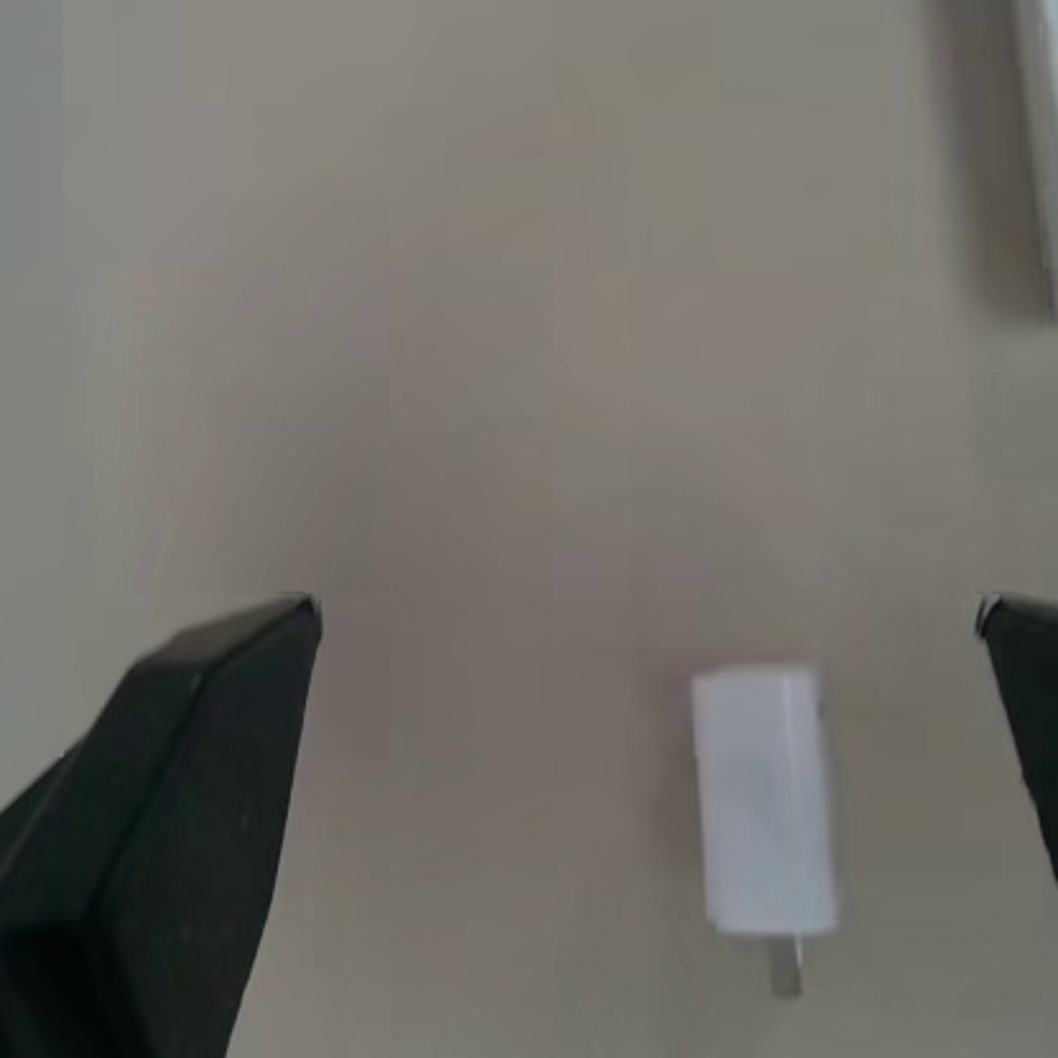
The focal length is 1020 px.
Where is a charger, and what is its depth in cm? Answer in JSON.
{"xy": [763, 794], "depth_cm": 17.3}
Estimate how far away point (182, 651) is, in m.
0.079
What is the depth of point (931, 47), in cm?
19.7
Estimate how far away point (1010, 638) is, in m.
0.097
